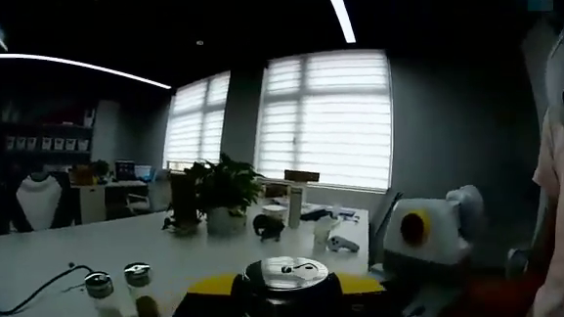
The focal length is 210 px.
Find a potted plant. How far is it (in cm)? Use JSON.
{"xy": [226, 185], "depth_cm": 89.4}
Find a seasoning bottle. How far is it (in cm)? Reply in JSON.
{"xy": [137, 271], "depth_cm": 26.4}
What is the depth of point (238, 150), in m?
2.815
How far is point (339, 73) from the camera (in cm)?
224.8
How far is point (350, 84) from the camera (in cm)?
220.1
